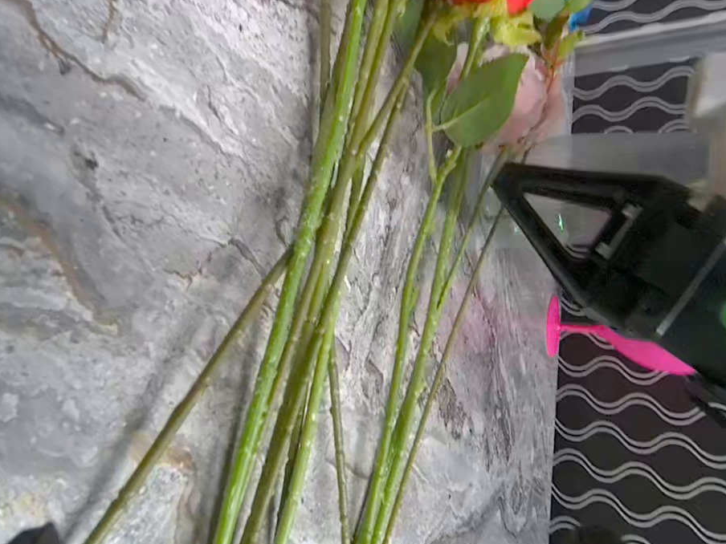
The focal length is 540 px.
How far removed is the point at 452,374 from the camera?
0.395 meters

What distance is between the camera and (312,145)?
23.0 centimetres

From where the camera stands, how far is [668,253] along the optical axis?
0.247 meters

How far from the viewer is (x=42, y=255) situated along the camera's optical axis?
0.128m

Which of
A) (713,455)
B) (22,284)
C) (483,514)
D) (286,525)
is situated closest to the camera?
(22,284)

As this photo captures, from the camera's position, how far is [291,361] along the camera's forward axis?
196mm

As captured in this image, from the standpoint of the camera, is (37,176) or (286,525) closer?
(37,176)

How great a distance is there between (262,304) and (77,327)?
61 millimetres

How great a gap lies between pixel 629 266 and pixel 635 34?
28.59 inches

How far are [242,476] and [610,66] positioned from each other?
892mm

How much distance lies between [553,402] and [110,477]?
2.242 ft

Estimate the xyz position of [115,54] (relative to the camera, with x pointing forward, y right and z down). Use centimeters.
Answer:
(14.4, -7.0, -5.7)

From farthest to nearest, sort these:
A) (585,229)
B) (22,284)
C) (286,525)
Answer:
1. (585,229)
2. (286,525)
3. (22,284)

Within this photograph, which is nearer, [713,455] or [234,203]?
[234,203]

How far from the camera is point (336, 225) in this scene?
0.703 feet

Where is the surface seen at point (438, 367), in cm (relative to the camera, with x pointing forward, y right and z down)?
(37.0, 4.8, 5.9)

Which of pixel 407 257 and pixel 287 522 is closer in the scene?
pixel 287 522

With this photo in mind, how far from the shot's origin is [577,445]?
77.7 centimetres

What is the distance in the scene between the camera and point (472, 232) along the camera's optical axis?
427 mm

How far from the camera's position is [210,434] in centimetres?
18.3

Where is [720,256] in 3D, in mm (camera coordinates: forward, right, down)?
(257, 159, -7)

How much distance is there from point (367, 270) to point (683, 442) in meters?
0.624

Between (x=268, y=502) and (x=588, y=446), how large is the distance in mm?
680
